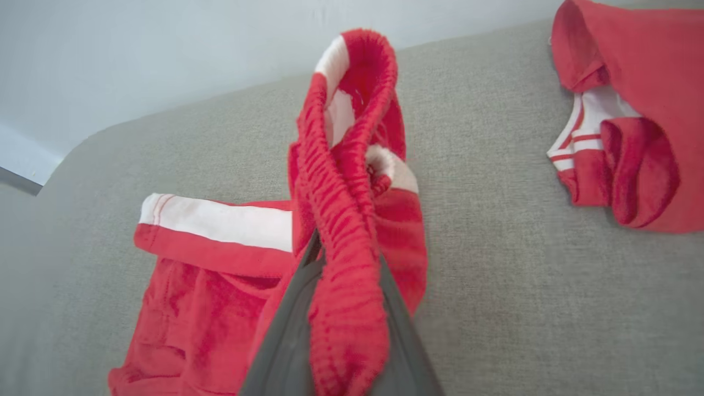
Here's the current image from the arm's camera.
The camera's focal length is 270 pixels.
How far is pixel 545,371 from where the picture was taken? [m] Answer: around 0.134m
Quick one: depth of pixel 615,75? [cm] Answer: around 16.4cm
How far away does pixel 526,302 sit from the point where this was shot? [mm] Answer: around 149mm
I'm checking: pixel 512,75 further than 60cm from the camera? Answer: no
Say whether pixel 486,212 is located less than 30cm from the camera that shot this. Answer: yes
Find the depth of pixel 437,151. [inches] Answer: around 8.3in
